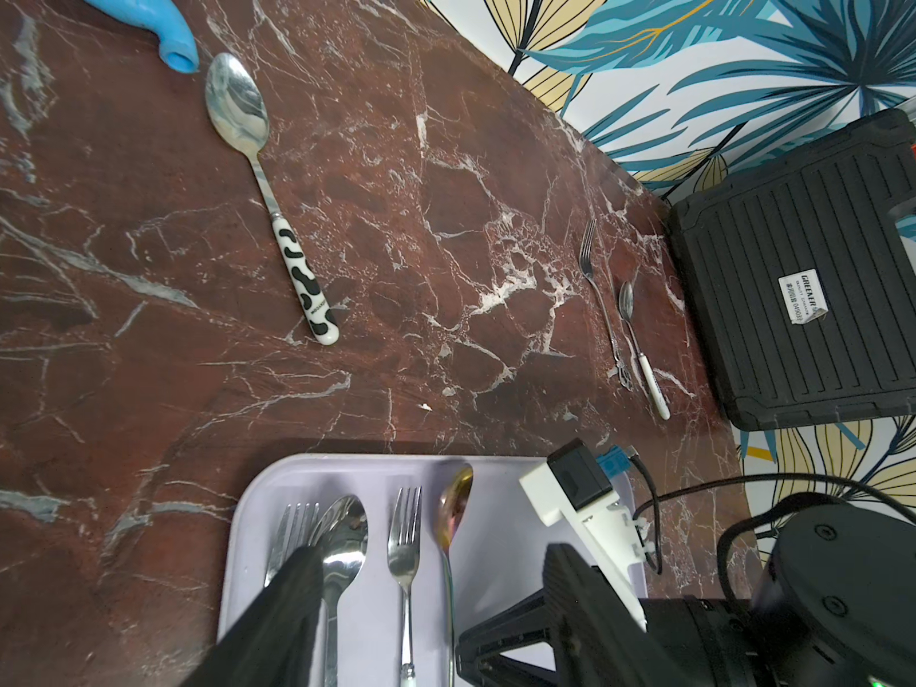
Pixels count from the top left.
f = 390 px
**Question:** Aligning with the cow-patterned spoon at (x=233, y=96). Lateral correction? Vertical correction?
**Answer:** Move the gripper 12.4 cm to the left and 10.8 cm up.

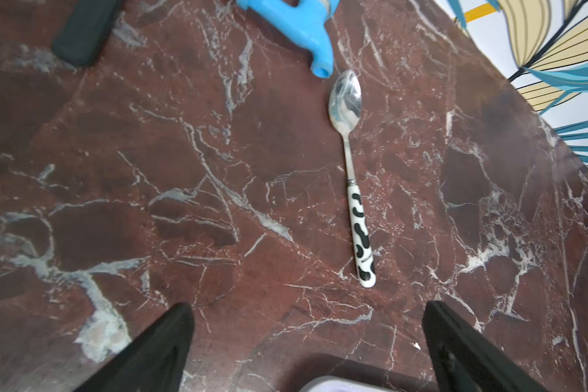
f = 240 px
**Question:** Aligning with the spoon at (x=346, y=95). Lateral correction? Vertical correction?
**Answer:** Move the gripper 3.5 cm to the right and 4.7 cm up.

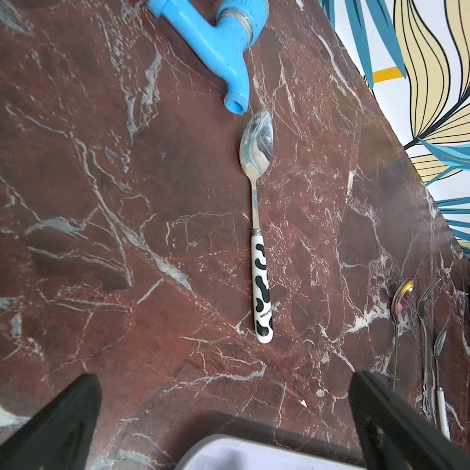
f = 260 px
**Question:** Aligning with the blue tap. Lateral correction? Vertical correction?
**Answer:** Move the gripper 0.4 cm to the left and 11.8 cm up.

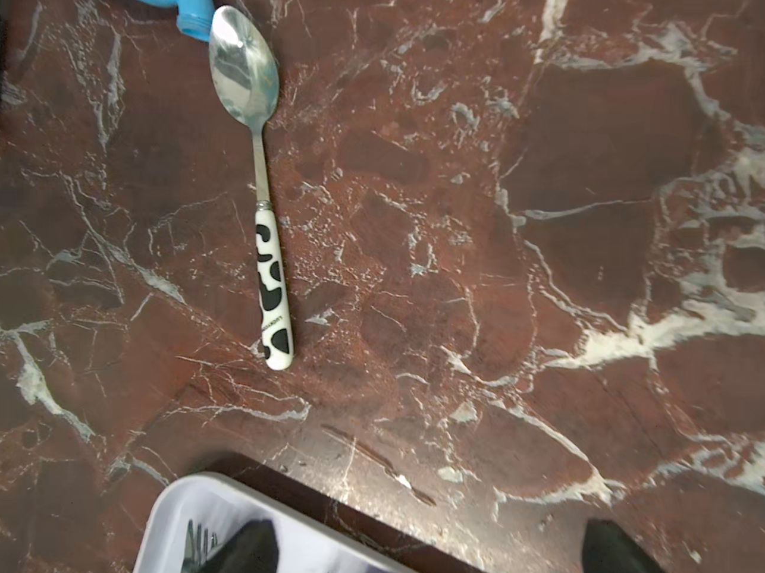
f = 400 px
**Question:** Aligning with the spoon at (x=243, y=67). Lateral correction? Vertical correction?
**Answer:** Move the gripper 10.0 cm to the left and 10.2 cm up.

